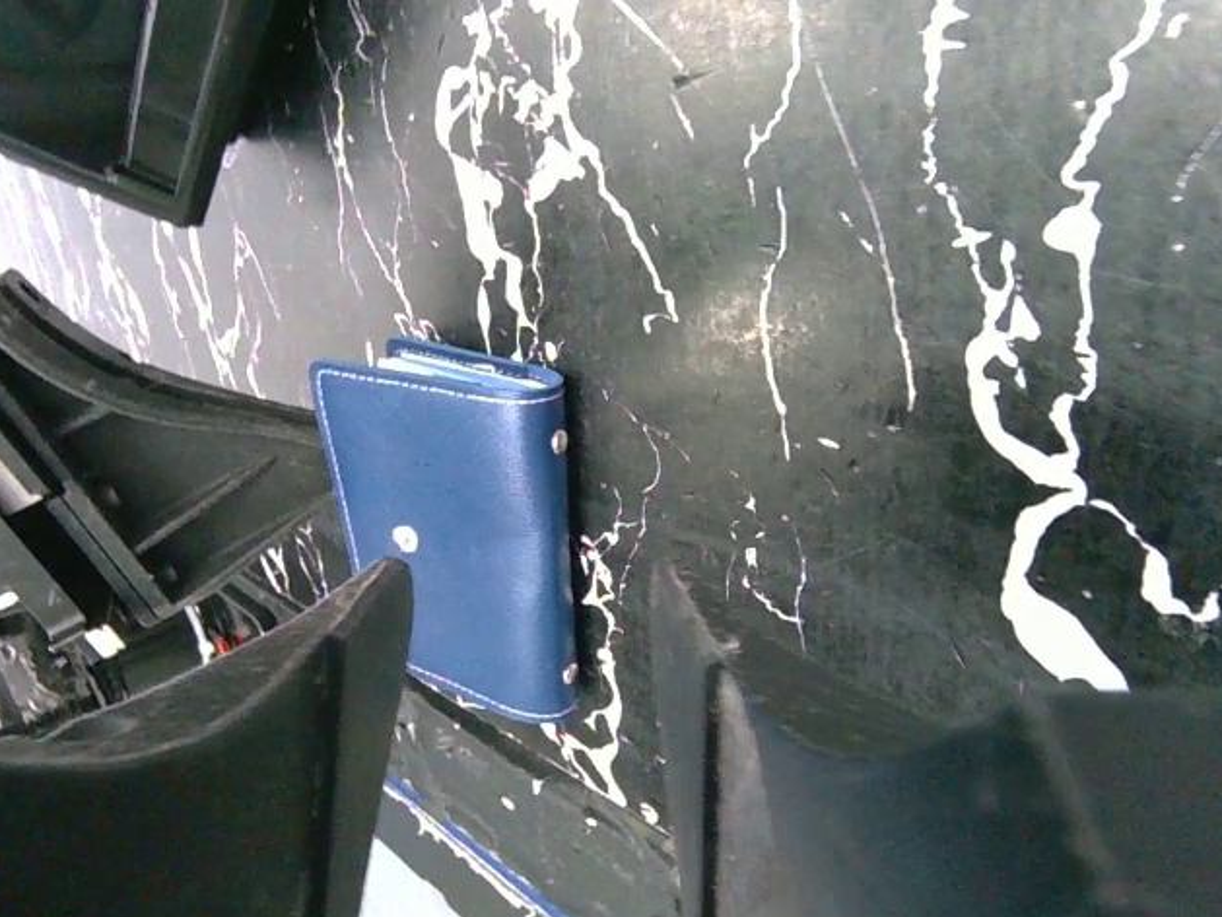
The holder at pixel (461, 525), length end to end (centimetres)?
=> 11.2
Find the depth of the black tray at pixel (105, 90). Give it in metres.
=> 0.280
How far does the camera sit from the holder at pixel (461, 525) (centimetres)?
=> 23.3
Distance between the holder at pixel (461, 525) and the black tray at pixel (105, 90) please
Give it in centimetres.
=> 19.6
